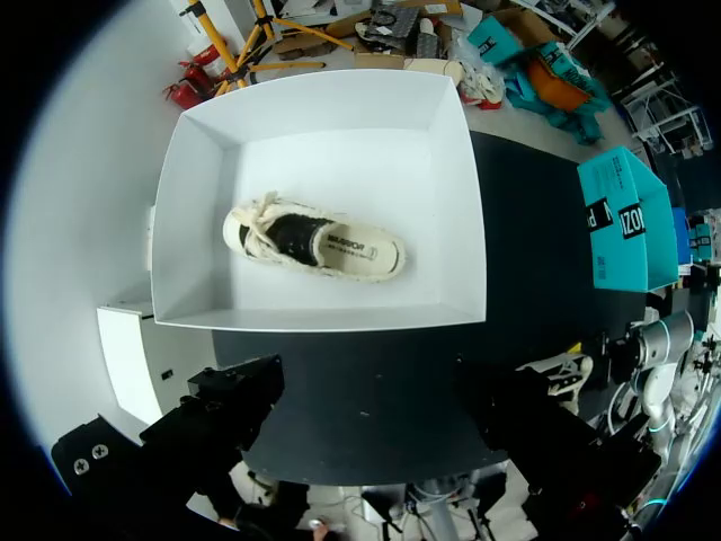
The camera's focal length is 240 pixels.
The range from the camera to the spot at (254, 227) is 26.4 cm.
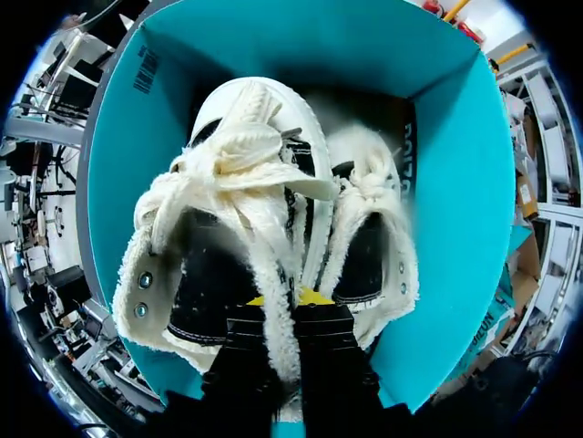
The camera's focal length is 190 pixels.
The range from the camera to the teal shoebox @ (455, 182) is 12.3 cm.
